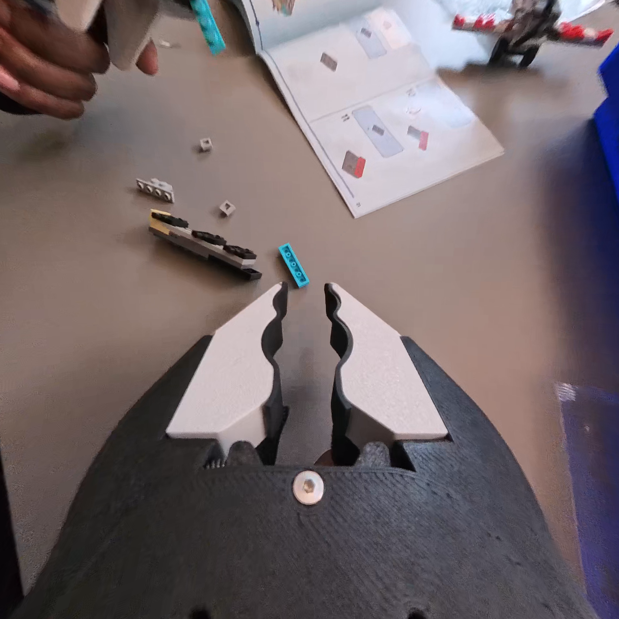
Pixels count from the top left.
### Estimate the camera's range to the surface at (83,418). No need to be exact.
15 centimeters

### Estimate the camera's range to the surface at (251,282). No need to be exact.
18 centimeters

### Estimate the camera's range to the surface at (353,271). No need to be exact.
17 centimeters

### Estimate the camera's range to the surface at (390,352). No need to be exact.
9 centimeters

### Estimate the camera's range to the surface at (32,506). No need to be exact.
14 centimeters

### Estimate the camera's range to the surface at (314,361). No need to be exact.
16 centimeters

